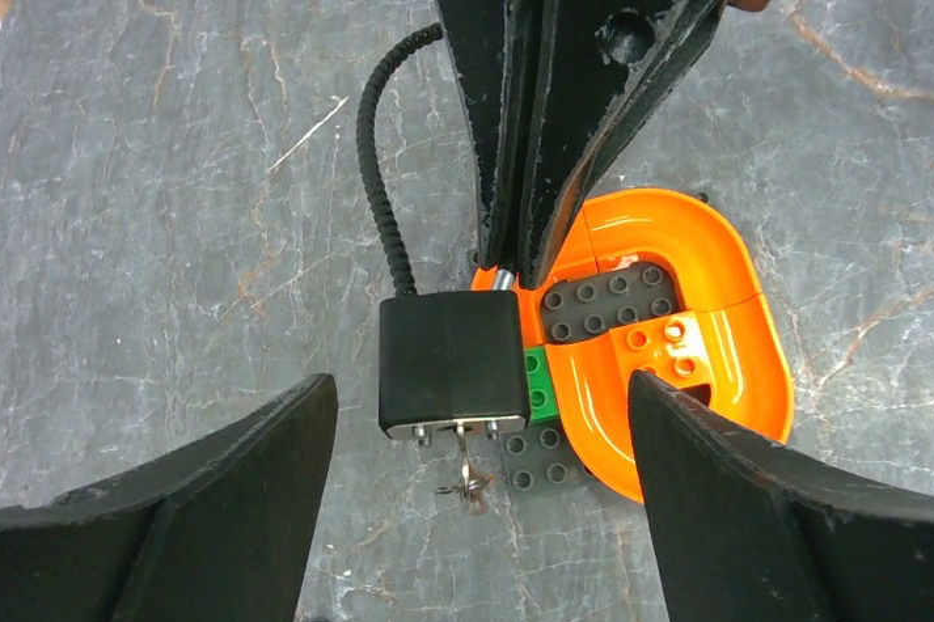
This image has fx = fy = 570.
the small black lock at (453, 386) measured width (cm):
3.1
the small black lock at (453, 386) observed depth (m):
0.122
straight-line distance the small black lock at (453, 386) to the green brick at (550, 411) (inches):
5.2
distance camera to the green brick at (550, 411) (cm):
24.6
